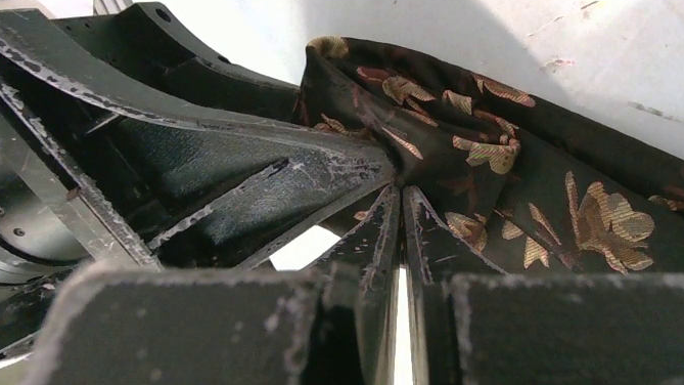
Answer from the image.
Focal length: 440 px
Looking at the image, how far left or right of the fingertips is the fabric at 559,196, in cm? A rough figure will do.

About 5 centimetres right.

